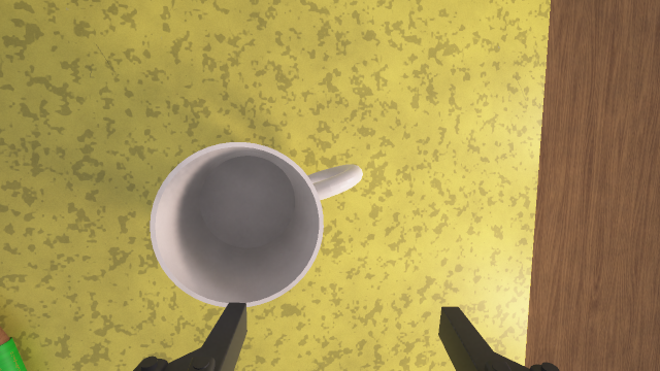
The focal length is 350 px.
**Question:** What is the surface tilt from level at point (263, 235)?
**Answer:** 0°

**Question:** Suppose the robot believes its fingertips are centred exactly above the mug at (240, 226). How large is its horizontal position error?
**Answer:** 5.3 cm

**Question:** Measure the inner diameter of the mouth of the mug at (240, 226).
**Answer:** 7.6 cm

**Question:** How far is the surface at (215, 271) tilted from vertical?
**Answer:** 3°

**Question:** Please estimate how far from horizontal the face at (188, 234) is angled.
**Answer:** 87°

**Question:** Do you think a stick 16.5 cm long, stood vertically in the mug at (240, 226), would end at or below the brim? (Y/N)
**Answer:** N

